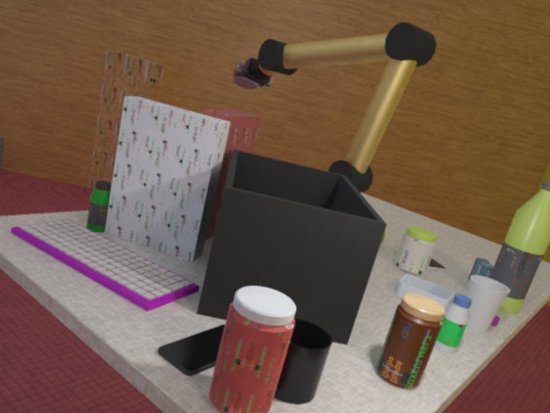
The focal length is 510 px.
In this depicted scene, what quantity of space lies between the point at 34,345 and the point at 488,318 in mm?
1570

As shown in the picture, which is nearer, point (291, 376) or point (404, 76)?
point (291, 376)

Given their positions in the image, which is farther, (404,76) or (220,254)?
(404,76)

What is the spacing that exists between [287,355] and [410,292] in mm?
556

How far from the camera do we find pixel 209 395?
2.026 feet

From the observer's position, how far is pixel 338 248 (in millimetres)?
805

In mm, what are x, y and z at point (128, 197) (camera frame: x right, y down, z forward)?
(-302, -19, 1035)

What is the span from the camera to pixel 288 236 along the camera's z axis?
79.6cm

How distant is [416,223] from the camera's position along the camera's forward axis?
6.269 ft

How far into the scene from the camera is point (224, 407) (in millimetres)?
592

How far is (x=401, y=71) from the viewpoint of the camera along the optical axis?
119.8 centimetres

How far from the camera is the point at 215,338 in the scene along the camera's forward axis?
751mm

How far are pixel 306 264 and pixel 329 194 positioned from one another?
0.380m

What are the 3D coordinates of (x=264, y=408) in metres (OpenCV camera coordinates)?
(-0.012, 0.245, 0.601)

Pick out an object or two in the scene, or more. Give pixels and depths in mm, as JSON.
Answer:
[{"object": "tray", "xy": [425, 287], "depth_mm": 1179}, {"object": "bottle", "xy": [453, 325], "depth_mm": 900}, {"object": "jar", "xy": [252, 353], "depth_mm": 568}, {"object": "box", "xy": [165, 177], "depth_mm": 1006}]

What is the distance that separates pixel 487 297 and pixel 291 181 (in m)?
0.475

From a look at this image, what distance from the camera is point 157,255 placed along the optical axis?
40.18 inches

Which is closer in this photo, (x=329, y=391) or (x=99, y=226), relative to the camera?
(x=329, y=391)
